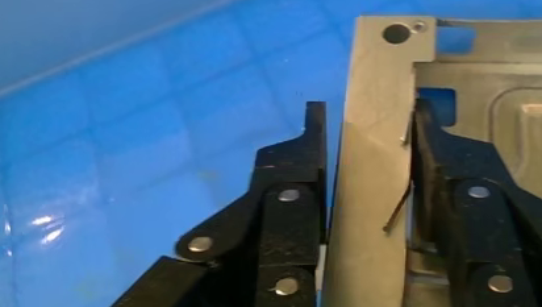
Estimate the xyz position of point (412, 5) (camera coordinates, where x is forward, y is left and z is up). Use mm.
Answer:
(299, -77, 80)

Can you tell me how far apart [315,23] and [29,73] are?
159 mm

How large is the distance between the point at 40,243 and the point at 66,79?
9.9 centimetres

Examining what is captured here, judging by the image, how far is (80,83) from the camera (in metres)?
0.322

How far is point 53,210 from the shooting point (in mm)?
279

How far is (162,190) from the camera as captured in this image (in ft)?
0.884

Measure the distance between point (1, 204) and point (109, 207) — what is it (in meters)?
0.057

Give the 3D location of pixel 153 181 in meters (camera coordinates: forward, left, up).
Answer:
(0.273, 0.053, -0.012)

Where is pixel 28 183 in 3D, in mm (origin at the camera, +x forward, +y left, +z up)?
(291, 116, -14)

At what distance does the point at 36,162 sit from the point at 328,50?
156mm

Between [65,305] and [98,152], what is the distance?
76 mm

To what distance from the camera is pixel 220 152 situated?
0.274m

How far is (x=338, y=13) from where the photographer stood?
1.011 ft

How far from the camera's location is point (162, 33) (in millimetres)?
329

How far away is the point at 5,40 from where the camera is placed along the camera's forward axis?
0.999 ft

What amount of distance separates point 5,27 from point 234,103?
12.2 cm

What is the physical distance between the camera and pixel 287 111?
27.8 cm

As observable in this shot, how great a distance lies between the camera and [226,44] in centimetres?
31.4
